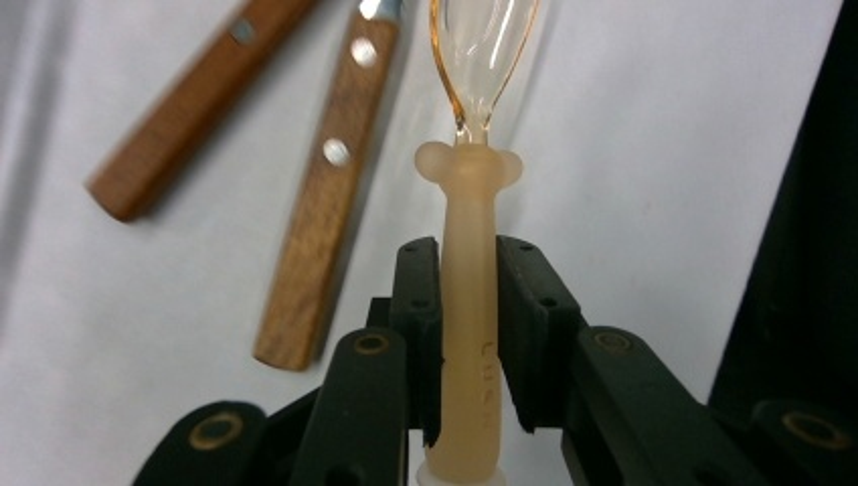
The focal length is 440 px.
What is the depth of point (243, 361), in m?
0.13
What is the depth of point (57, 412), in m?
0.13
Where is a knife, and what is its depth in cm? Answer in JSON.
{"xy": [304, 284], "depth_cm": 11.9}
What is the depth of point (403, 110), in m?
0.13
